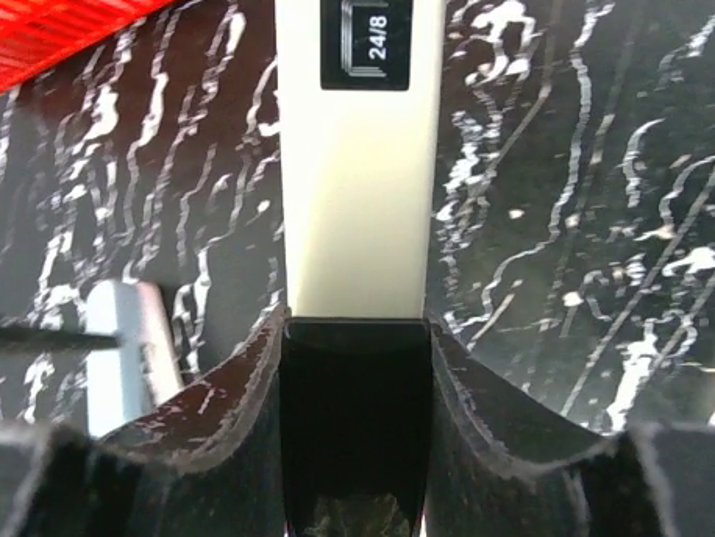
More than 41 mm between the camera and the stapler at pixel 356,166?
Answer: Yes.
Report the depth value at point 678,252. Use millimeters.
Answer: 260
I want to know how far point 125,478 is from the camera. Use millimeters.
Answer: 33
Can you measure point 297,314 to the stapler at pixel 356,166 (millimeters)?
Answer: 29
